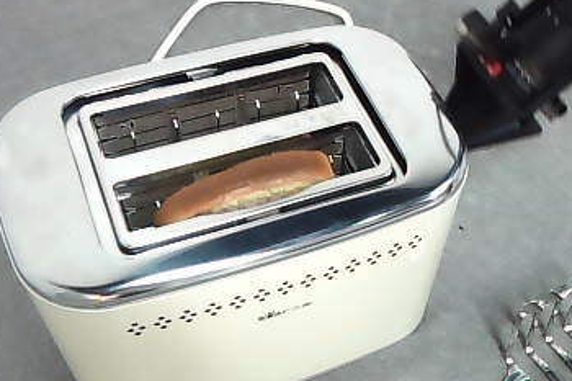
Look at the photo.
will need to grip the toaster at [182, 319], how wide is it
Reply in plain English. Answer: 9.7 in or so.
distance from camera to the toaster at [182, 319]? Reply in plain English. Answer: The camera is 14.9 in from the toaster at [182, 319].
